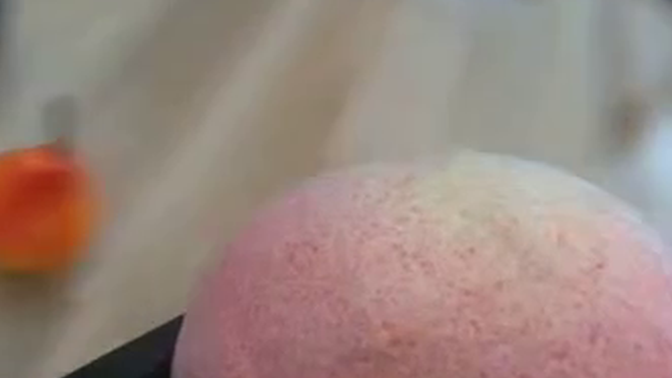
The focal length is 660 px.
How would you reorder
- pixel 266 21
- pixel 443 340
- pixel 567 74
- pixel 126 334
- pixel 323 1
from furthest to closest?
pixel 567 74 > pixel 323 1 > pixel 266 21 > pixel 126 334 > pixel 443 340

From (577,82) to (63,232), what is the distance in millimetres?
333

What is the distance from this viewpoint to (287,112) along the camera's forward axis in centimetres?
26.2

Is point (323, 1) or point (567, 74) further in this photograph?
point (567, 74)

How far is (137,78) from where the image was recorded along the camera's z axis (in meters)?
0.237

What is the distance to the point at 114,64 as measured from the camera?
0.775 ft

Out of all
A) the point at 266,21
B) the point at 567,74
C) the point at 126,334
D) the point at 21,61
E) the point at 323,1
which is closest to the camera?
the point at 126,334

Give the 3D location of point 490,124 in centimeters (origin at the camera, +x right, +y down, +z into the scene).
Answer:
(7.7, -3.2, 32.5)

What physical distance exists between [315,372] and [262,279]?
0.044ft

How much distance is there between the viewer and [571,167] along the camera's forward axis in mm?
336

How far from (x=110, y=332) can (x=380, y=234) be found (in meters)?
0.125

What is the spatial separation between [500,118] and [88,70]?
7.75 inches

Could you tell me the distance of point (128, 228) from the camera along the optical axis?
0.648 feet

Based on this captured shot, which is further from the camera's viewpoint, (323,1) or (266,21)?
(323,1)

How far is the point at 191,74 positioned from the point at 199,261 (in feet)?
0.267

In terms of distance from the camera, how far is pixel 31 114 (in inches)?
8.16

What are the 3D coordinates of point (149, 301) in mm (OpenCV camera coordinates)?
(-52, 32, 186)

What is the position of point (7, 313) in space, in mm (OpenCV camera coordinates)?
(-81, 31, 167)

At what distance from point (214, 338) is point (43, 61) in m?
0.178

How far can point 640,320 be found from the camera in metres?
0.067

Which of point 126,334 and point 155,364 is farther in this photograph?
point 126,334

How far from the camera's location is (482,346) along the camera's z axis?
0.065 metres

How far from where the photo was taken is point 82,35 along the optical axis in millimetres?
238
